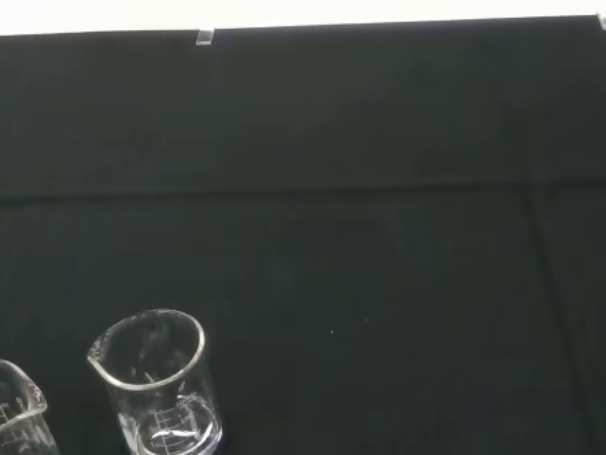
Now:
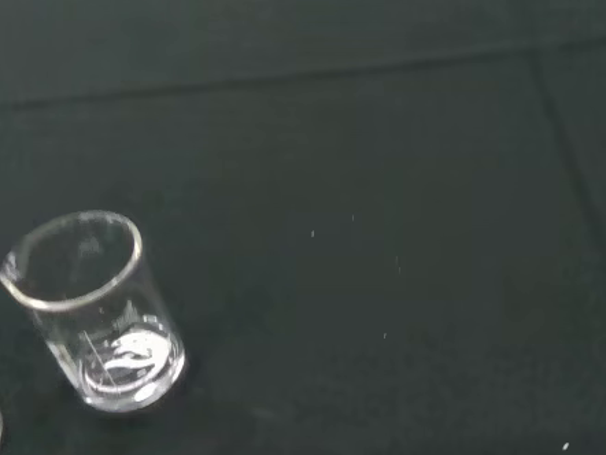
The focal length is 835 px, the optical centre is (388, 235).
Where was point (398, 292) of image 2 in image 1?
[400, 390]
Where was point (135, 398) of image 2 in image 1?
out of view
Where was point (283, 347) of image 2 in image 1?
[302, 430]
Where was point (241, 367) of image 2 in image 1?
[268, 445]
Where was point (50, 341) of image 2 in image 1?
[120, 414]
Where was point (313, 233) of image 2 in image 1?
[331, 332]
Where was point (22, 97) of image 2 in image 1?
[86, 189]
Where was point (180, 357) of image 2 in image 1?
[219, 432]
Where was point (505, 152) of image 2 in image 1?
[496, 274]
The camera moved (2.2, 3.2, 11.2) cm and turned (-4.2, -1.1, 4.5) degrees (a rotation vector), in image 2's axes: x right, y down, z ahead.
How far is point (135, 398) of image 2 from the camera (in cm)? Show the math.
In image 1: out of view, so can't triangulate
Estimated depth ~ 46.6 cm
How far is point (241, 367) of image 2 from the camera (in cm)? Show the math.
In image 1: (268, 445)
Lens distortion: small
With the camera's turn undone = (268, 445) rotated by (4.2, 1.1, -4.5) degrees = (300, 389)
Parallax in x = 300 - 241 = 59 px
Pixels from centre = 300 - 388 = -88 px
Depth = (focal length * move right - pixels from centre * move ahead) / parallax = (835 * 2.2 - (-88) * 11.2) / 59 = (1837 - (-985.6)) / 59 = 2822.6 / 59 = 47.8 cm
